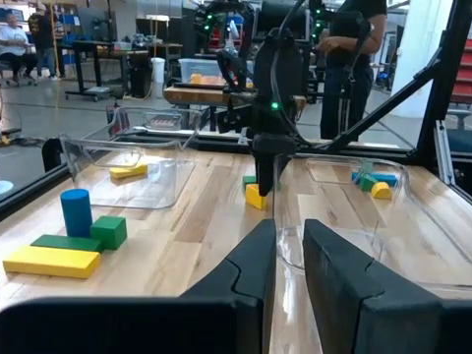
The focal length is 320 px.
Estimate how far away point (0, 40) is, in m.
3.557
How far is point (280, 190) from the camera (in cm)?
57.0
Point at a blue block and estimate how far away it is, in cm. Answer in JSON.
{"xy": [75, 197], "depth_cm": 36.7}
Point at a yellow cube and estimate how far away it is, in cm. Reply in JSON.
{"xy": [120, 172], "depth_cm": 57.8}
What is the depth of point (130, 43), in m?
4.249
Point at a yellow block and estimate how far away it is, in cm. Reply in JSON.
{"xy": [59, 262], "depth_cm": 33.0}
